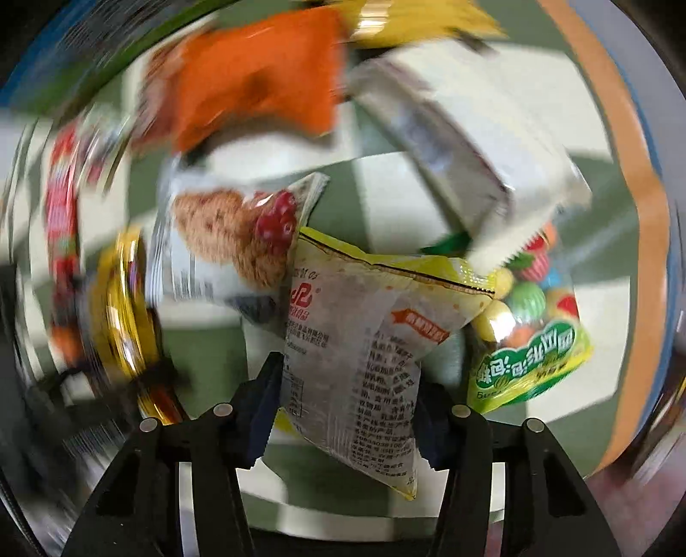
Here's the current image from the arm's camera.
[request] I need to know: is the spot at pixel (260,445) nearer the camera than the spot at pixel (127,165) is? True or false?
[reply] True.
[request] I need to know: is the spot at pixel (401,381) nearer the camera than the spot at pixel (157,474) is? True or false?
[reply] False.
[request] I need to know: is the spot at pixel (163,432) nearer the camera than the spot at pixel (299,516) is? True or false?
[reply] True.
[request] What distance is the spot at pixel (260,415) from the camera at?
[reply] Roughly 7.5 centimeters.
[request] What's the as-the-crow-flies distance from the spot at pixel (299,516) to the spot at pixel (401,381)?
[reply] Around 14.7 centimeters.
[request] Tell me the distance between the spot at pixel (127,165) and the spot at pixel (157,474).
[reply] Somewhere around 21.7 centimeters.
[request] Now find how far the spot at pixel (260,445) is from the spot at pixel (260,415).
[reply] ~1.0 centimeters
